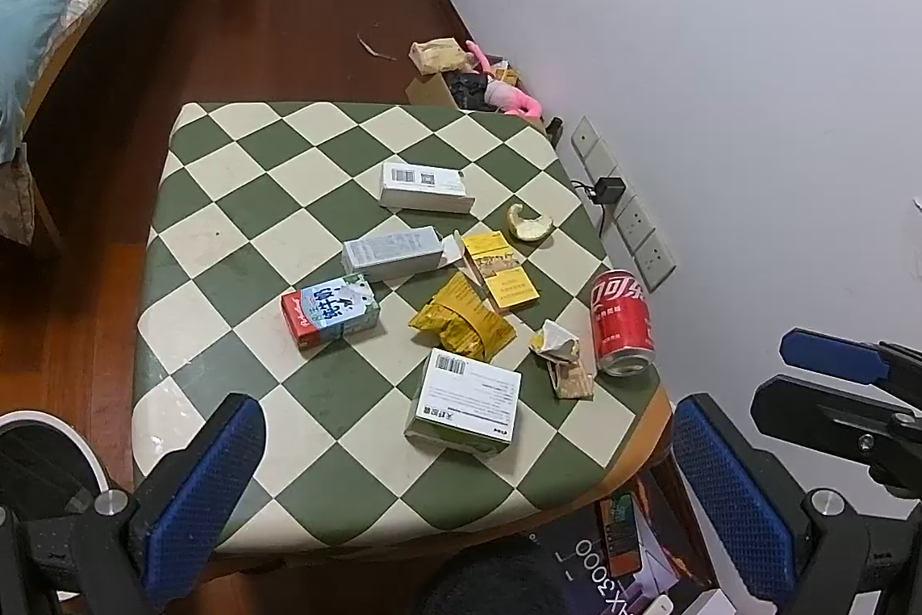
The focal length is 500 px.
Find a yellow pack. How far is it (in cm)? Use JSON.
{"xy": [501, 270], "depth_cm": 57.2}
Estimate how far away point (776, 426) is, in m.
0.12
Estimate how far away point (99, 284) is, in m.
0.83
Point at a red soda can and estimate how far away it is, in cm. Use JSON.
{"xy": [620, 323], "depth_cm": 51.7}
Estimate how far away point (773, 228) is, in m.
0.69
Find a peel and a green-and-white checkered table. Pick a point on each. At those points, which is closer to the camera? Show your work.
Peel: pixel (529, 223), depth ≈ 62.7 cm
Green-and-white checkered table: pixel (237, 222), depth ≈ 52.0 cm
Compare the depths: 52.0 < 62.7
Answer: green-and-white checkered table
